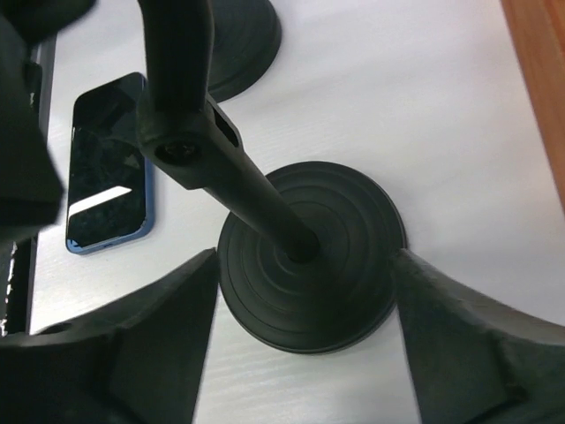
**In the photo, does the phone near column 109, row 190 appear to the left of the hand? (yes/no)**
Yes.

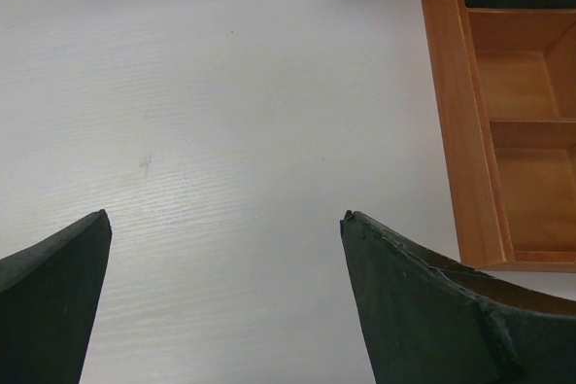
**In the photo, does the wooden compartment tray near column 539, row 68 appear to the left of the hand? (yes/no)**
No.

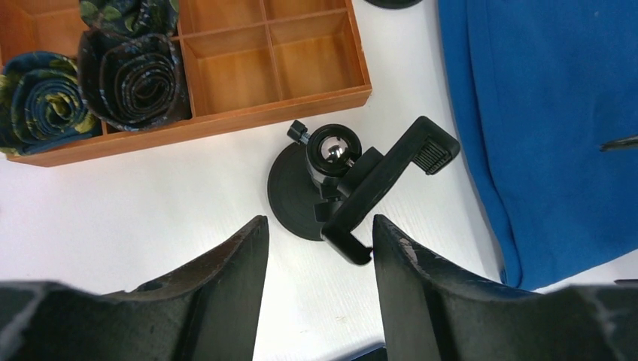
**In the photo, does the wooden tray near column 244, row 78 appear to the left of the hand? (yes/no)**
Yes.

